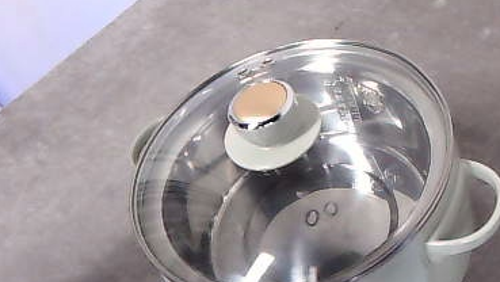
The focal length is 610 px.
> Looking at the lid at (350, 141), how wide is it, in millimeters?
236
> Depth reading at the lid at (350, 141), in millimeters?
519
